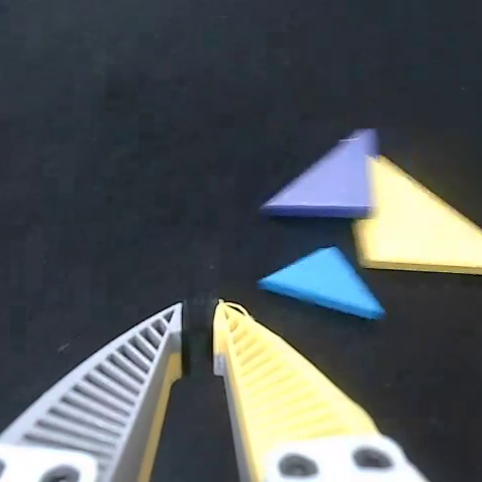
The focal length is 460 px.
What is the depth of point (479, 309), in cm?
19.6
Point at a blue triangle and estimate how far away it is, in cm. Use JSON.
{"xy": [324, 282], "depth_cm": 18.8}
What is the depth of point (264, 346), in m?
0.112
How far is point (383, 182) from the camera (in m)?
0.214
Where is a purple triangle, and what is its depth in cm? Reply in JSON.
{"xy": [324, 181], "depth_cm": 20.8}
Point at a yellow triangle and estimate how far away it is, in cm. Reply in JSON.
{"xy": [420, 231], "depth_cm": 20.3}
